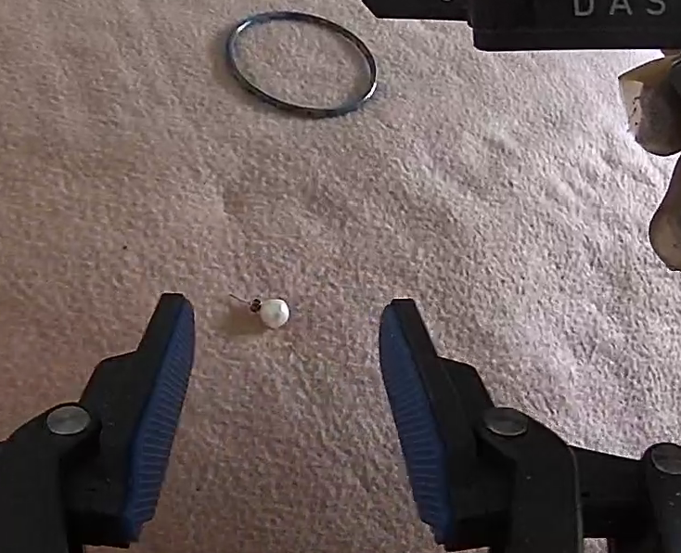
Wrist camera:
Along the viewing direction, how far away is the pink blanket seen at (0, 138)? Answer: 17.3 centimeters
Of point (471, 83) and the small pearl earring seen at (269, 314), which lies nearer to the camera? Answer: The small pearl earring seen at (269, 314)
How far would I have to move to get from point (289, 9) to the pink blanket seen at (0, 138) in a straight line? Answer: 15.6 centimeters
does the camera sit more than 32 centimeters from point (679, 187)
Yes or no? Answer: No
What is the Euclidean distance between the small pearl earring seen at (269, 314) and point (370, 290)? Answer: 3.8 centimeters
